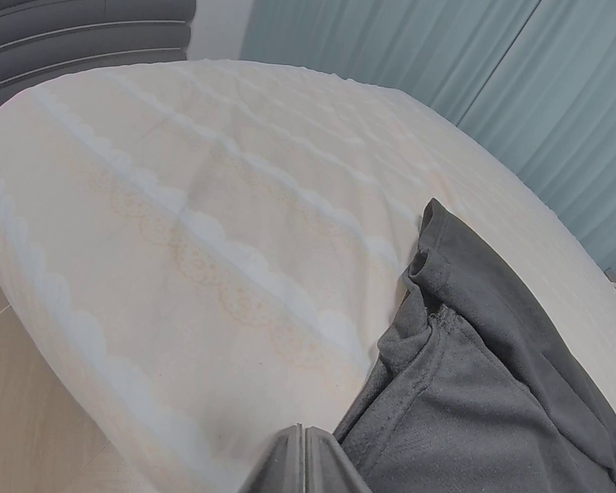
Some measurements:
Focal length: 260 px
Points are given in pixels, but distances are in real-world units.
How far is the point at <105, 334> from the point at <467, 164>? 65.3 cm
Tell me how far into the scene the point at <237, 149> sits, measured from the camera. 19.9 cm
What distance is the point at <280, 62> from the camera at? 185.4 cm
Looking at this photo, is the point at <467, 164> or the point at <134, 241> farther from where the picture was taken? the point at <467, 164>
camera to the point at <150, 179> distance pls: 14.5 cm
